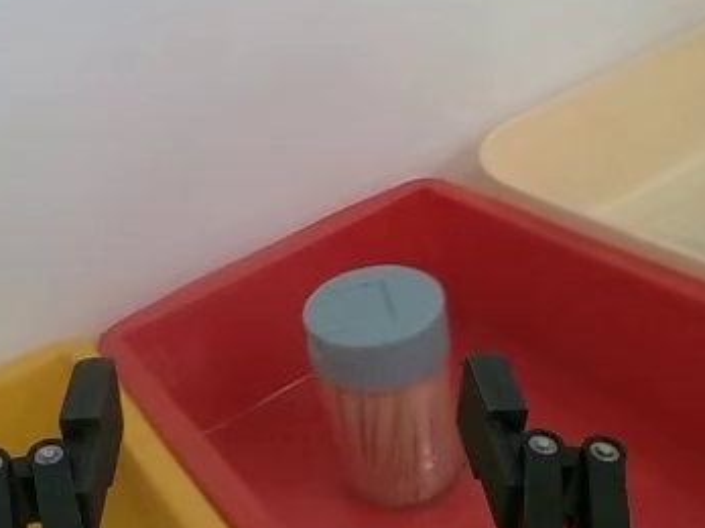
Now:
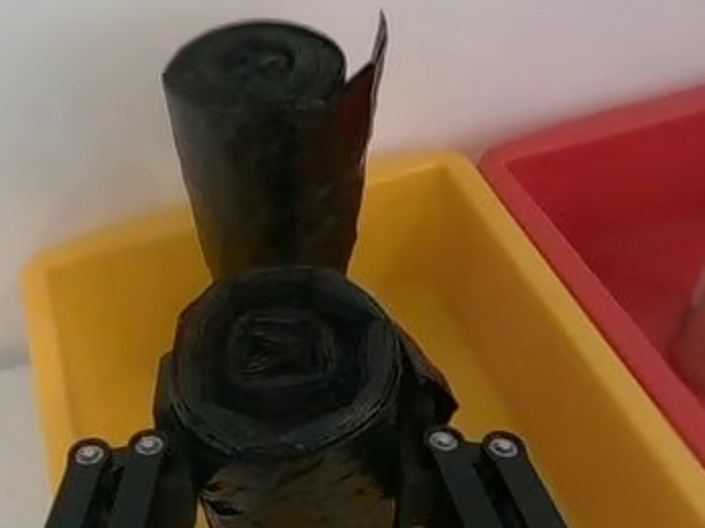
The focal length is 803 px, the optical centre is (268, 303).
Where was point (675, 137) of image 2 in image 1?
[292, 274]
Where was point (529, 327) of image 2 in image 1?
[143, 483]
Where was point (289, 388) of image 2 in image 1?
out of view
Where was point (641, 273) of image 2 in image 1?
[311, 407]
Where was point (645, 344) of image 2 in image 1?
[224, 464]
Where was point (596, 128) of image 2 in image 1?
[210, 285]
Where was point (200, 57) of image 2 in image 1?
out of view
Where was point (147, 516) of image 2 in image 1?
on the gripper
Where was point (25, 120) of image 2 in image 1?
out of view
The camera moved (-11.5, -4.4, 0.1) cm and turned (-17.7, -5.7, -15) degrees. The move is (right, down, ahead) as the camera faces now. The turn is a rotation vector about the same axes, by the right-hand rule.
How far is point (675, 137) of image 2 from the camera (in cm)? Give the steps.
In image 1: (292, 274)
Lens distortion: small
With the camera's turn undone = (292, 274) rotated by (17.7, 5.7, 15) degrees = (417, 35)
Parallax in x = 417 - 675 = -258 px
Pixels from centre = 417 - 268 = 149 px
Depth = (focal length * move right - pixels from centre * move ahead) / parallax = (803 * (-11.5) - 149 * 0.1) / (-258) = (-9234.5 - 14.9) / (-258) = -9249.4 / (-258) = 35.9 cm
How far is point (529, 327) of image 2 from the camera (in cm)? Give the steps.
In image 1: (143, 483)
Lens distortion: small
With the camera's turn undone = (143, 483) rotated by (17.7, 5.7, 15) degrees = (216, 207)
Parallax in x = 216 - 529 = -313 px
Pixels from centre = 216 - 268 = -52 px
Depth = (focal length * move right - pixels from centre * move ahead) / parallax = (803 * (-11.5) - (-52) * 0.1) / (-313) = (-9234.5 - (-5.2)) / (-313) = -9229.3 / (-313) = 29.5 cm
